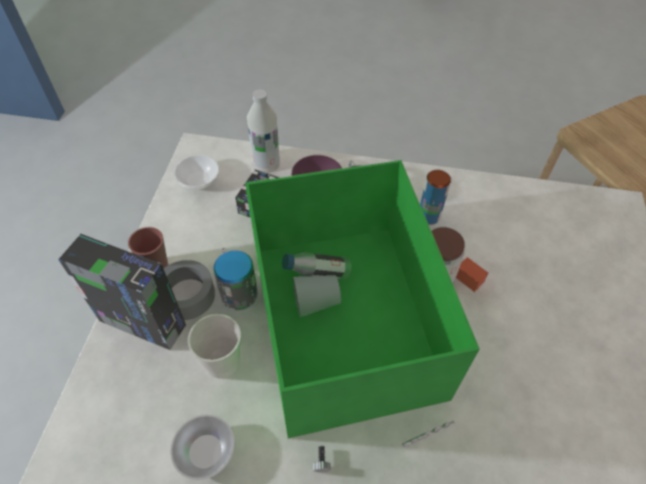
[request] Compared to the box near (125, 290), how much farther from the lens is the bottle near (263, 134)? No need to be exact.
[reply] 0.32 m
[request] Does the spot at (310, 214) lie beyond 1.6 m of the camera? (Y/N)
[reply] N
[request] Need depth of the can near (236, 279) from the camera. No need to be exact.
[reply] 1.01 m
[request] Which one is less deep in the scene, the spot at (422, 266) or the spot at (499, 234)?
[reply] the spot at (422, 266)
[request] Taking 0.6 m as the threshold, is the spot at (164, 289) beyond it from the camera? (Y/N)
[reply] Y
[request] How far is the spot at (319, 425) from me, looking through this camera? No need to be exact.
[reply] 0.94 m
